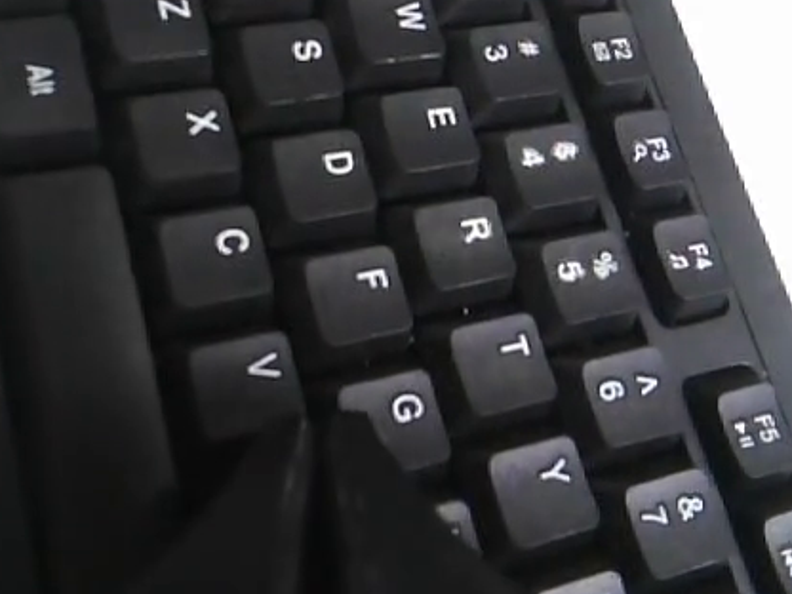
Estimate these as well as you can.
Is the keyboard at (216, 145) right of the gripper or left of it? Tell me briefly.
The side of the gripper that the keyboard at (216, 145) is on is the left.
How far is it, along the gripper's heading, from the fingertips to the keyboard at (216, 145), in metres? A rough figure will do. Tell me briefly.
Looking down the gripper's axis, the fingertips are behind the keyboard at (216, 145) by 0.04 metres.
